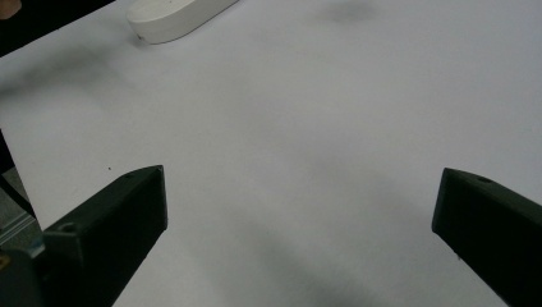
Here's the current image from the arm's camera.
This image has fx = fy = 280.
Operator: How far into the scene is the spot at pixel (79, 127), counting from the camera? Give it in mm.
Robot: 279
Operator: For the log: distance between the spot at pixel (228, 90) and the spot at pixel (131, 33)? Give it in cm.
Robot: 22.8
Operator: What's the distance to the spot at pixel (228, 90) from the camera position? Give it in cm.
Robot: 25.7
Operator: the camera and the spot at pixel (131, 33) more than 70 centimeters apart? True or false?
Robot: false
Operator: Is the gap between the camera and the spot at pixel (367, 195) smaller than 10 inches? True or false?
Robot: true
